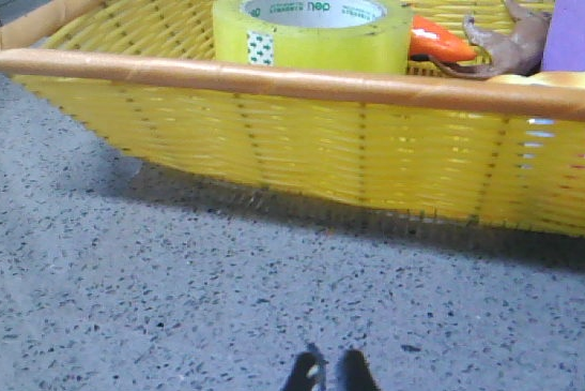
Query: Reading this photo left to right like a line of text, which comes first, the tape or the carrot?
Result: the tape
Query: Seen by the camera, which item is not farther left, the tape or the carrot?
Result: the carrot
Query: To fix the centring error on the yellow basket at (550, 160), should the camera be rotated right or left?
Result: right
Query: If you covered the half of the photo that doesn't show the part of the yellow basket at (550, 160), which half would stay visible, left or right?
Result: right
